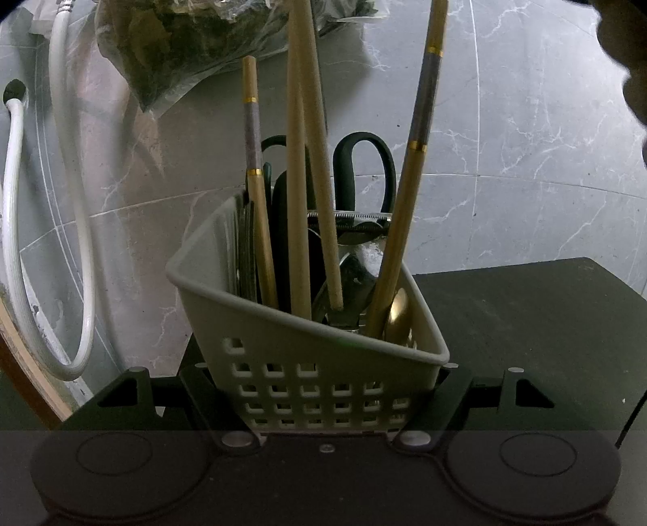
Looking through the camera, the point at column 536, row 200 is about 15.0 inches away.
Between the point at column 555, row 251 and the point at column 87, row 278, the distance is 28.9 inches.
Of the pair the point at column 563, row 370 and the point at column 465, row 65, the one farther out is the point at column 465, row 65.
The point at column 465, row 65 and the point at column 563, row 370 are 14.6 inches apart.
The distance from the camera to the point at column 201, row 45 is 6.2 inches.
